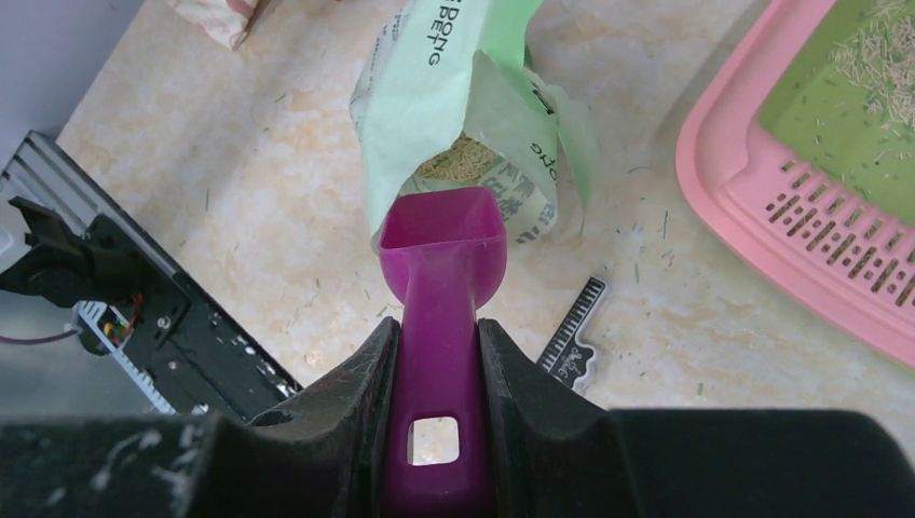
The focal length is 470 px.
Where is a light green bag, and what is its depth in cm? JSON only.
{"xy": [446, 85], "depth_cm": 24.8}
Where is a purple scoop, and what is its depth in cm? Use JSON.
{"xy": [442, 247], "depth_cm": 17.6}
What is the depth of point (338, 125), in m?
0.516
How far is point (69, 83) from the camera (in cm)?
67.3
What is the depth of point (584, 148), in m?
0.318
